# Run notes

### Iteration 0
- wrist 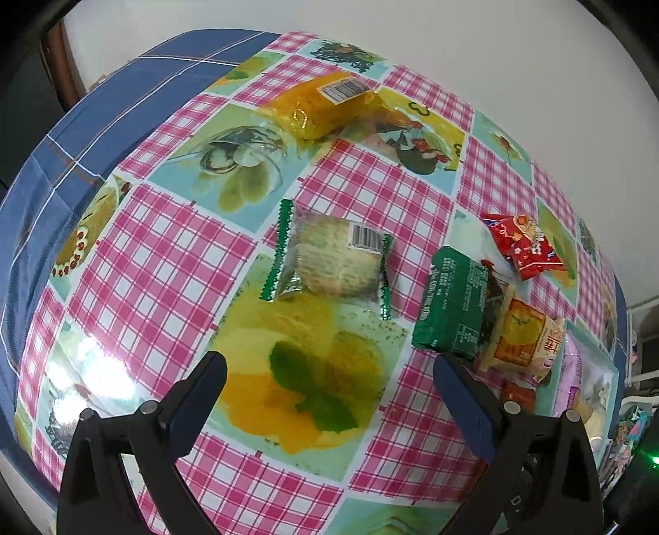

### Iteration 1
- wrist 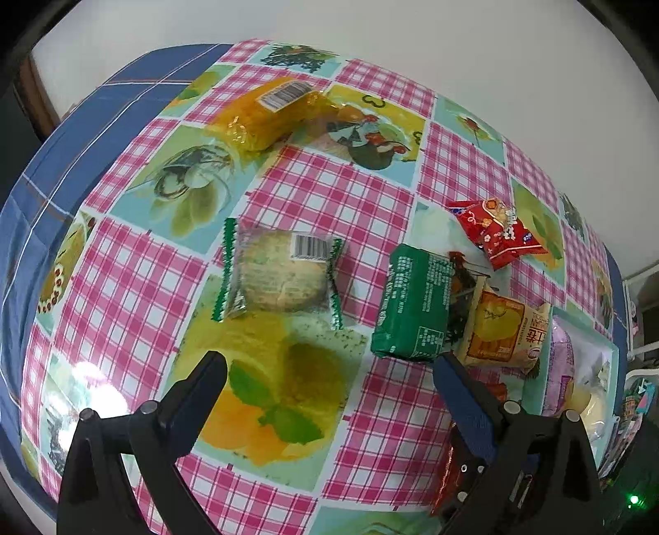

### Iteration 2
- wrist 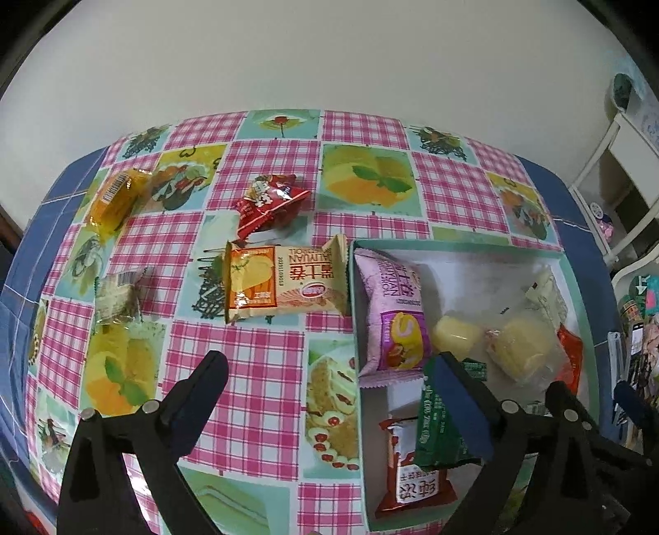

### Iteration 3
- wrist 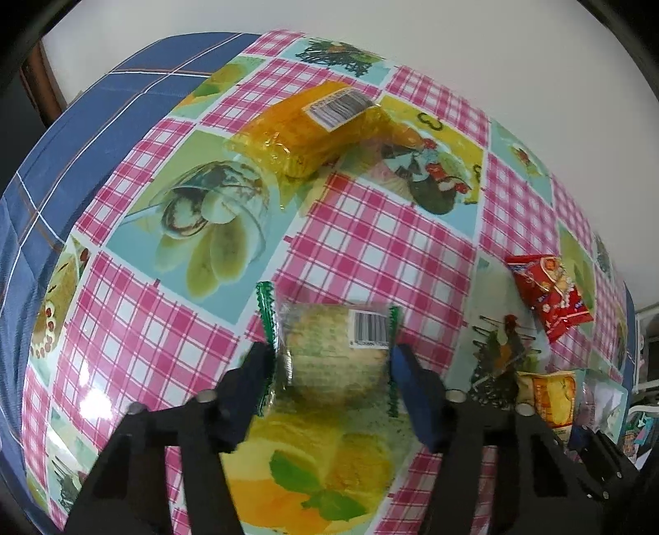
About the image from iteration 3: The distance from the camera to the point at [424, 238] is 6 inches.
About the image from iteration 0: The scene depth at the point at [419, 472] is 5 inches.
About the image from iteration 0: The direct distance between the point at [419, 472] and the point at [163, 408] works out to 7 inches.
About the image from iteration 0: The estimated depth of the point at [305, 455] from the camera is 5 inches.
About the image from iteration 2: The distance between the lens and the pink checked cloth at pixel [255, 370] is 7 inches.
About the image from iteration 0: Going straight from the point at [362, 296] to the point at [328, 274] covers 1 inch.
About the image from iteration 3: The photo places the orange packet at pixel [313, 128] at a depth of 5 inches.
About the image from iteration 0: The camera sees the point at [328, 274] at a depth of 6 inches.
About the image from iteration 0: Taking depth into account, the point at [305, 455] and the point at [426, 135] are 12 inches apart.
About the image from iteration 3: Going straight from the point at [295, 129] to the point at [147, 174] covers 5 inches.
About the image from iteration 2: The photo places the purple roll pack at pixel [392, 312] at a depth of 6 inches.
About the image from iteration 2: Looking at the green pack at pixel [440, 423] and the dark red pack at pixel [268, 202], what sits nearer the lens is the green pack.
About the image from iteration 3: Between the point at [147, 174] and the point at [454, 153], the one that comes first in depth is the point at [147, 174].
